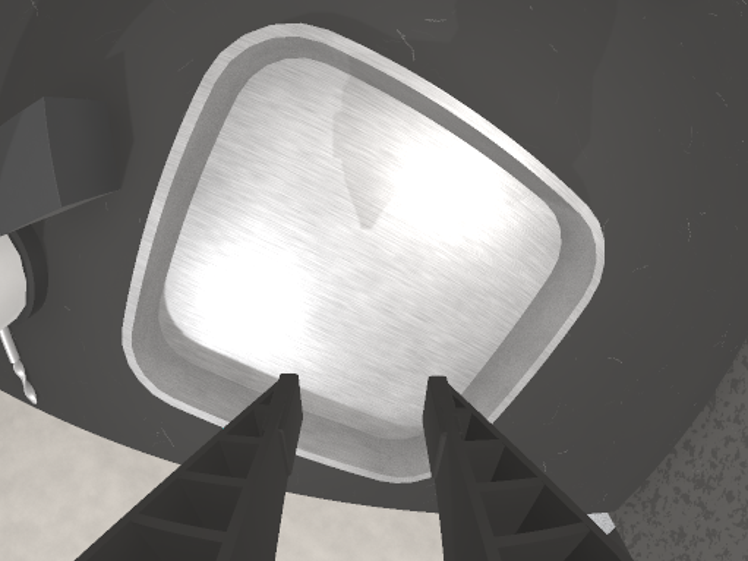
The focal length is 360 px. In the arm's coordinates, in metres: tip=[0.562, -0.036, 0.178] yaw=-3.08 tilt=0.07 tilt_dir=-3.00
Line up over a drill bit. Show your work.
Drill bit: at (18, 362)
Going straight down, the gripper lands at: (352, 287)
Offset right in the picture: about -0.307 m
Offset up in the picture: about -0.053 m
Picture right, in the arm's axes = (cos(yaw), sin(yaw)) = (cos(-3.08), sin(-3.08)) = (-0.998, -0.062)
Picture up, in the arm's axes = (-sin(yaw), cos(yaw)) = (0.062, -0.998)
Move = offset right * picture right + offset up * picture up = -0.307 * (-0.998, -0.062) + (-0.053) * (0.062, -0.998) = (0.303, 0.072) m
New position = tip + move = (0.562, -0.036) + (0.303, 0.072) = (0.865, 0.036) m
Length of the move = sqrt(0.303^2 + 0.072^2) = 0.311 m
Lined up to begin with (within 0.02 m)? 0.311 >= 0.02, so no
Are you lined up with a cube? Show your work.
Cube: at (49, 160)
Going straight down, the gripper lands at: (352, 287)
Offset right in the picture: about -0.146 m
Offset up in the picture: about 0.096 m
Picture right, in the arm's axes = (cos(yaw), sin(yaw)) = (cos(-3.08), sin(-3.08)) = (-0.998, -0.062)
Picture up, in the arm's axes = (-sin(yaw), cos(yaw)) = (0.062, -0.998)
Move = offset right * picture right + offset up * picture up = -0.146 * (-0.998, -0.062) + 0.096 * (0.062, -0.998) = (0.152, -0.087) m
New position = tip + move = (0.562, -0.036) + (0.152, -0.087) = (0.714, -0.123) m
Length of the move = sqrt(0.152^2 + (-0.087)^2) = 0.175 m
Lined up (within 0.02 m)? 0.175 >= 0.02, so no
